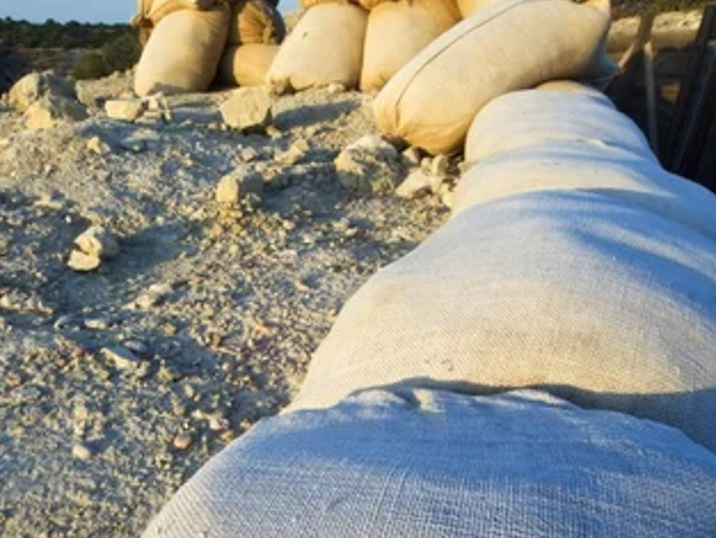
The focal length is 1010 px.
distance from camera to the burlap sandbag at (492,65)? Roughly 2.23m
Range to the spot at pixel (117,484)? Roughly 1.31m
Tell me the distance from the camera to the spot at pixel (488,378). Roughly 1.10m
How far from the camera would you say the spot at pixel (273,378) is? Roughly 1.55m
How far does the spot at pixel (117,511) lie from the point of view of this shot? Roughly 1.27m
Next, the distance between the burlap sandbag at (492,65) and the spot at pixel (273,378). Roughly 1.08m
